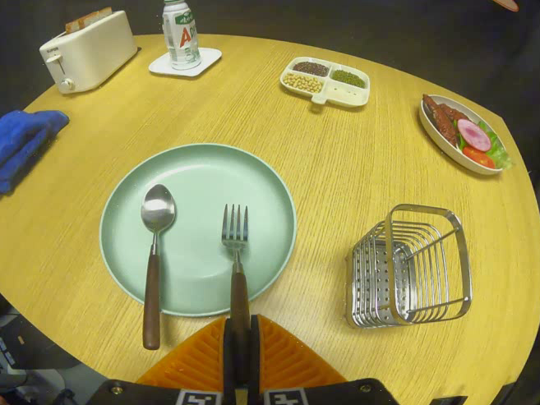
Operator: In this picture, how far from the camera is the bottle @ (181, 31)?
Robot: Roughly 15.2 in.
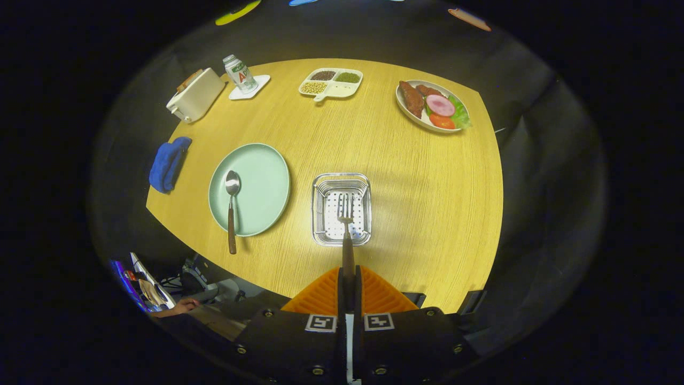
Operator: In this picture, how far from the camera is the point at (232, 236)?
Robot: Roughly 10.6 in.
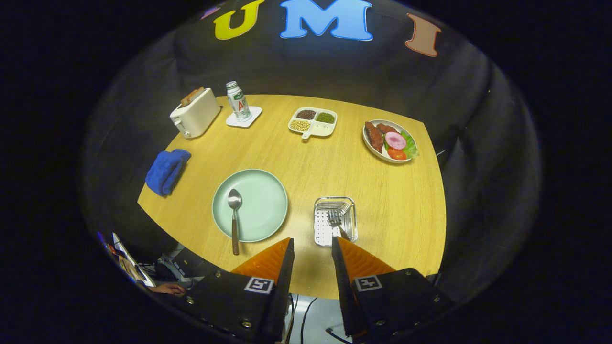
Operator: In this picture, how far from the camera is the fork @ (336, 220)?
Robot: Roughly 13.4 in.
